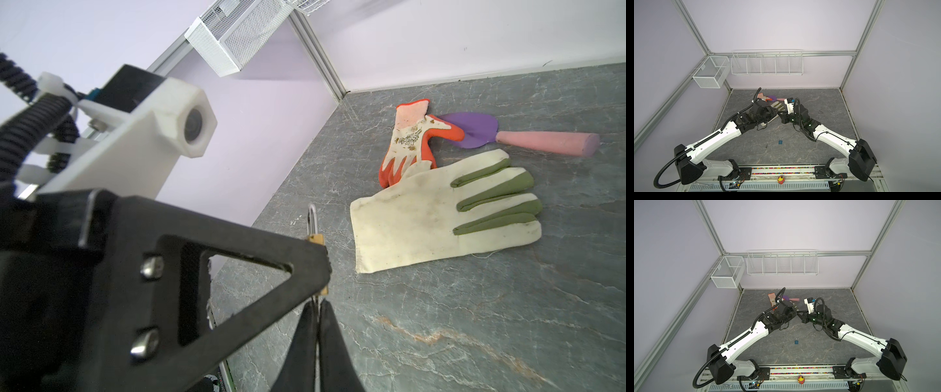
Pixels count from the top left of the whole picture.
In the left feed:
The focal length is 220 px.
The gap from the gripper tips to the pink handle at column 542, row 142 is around 14.5 in.
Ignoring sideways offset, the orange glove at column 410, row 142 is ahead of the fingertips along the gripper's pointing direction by 13.9 in.
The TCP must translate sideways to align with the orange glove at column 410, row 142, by 7.3 in to the right.
